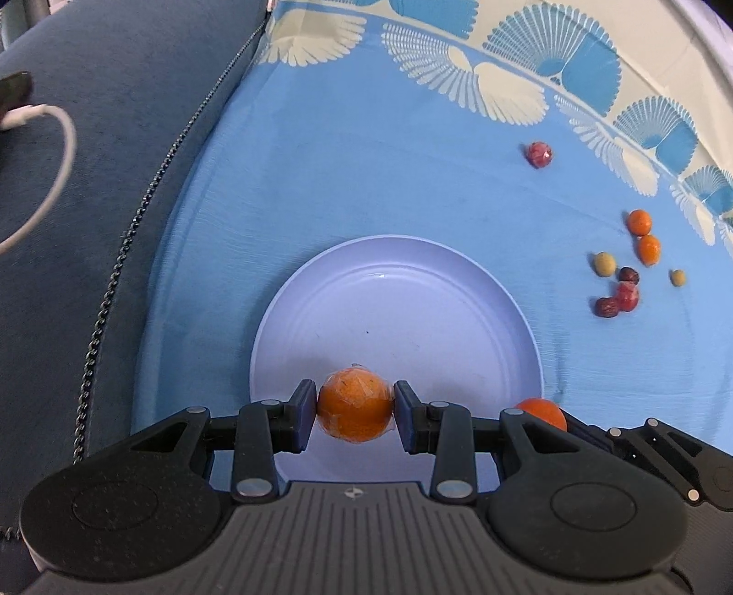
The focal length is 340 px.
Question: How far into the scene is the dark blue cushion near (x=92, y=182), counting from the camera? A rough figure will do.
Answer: Roughly 0.13 m.

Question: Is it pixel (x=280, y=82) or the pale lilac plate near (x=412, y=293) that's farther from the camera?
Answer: Pixel (x=280, y=82).

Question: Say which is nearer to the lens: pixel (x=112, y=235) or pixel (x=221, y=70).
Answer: Pixel (x=112, y=235).

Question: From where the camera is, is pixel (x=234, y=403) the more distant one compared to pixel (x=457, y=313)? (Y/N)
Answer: N.

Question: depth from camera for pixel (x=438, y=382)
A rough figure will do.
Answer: Roughly 0.22 m.

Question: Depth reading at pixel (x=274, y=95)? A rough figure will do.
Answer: Roughly 0.30 m.

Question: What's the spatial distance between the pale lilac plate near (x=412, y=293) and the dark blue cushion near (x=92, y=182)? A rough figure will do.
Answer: Roughly 0.22 m.

